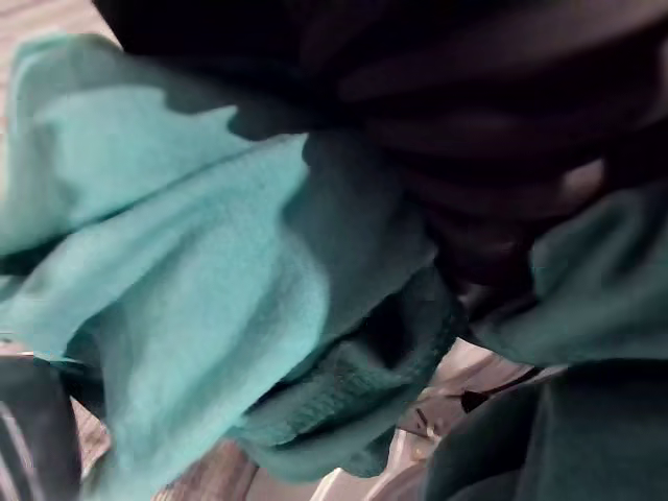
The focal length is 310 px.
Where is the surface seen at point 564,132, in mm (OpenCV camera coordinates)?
(49, -28, 69)

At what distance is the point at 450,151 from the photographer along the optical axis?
8.7 cm

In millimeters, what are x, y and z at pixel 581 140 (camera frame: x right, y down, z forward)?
(53, -26, 69)

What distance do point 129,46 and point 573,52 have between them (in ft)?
0.33

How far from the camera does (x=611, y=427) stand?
0.09m

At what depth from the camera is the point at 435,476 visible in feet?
0.30

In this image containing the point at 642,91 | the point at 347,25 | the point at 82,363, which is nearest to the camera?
the point at 642,91

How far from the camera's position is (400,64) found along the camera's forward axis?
76 millimetres

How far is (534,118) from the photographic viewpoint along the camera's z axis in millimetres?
70

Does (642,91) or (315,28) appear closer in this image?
(642,91)

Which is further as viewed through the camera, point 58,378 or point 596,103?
point 58,378

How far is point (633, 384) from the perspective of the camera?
83 millimetres

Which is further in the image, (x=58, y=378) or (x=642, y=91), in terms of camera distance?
(x=58, y=378)

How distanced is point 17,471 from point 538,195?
0.640 feet

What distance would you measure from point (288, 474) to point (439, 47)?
10.8 centimetres

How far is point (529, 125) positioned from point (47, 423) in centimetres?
18.9

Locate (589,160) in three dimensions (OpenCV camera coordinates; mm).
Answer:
(57, -23, 72)

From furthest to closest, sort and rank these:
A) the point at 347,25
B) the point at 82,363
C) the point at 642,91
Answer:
the point at 82,363 → the point at 347,25 → the point at 642,91

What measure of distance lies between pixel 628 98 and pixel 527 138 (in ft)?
0.06

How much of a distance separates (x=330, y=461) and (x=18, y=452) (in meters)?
0.12

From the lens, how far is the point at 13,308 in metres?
0.08

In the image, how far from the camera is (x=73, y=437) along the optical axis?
0.426ft

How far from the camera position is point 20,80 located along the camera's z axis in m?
0.08
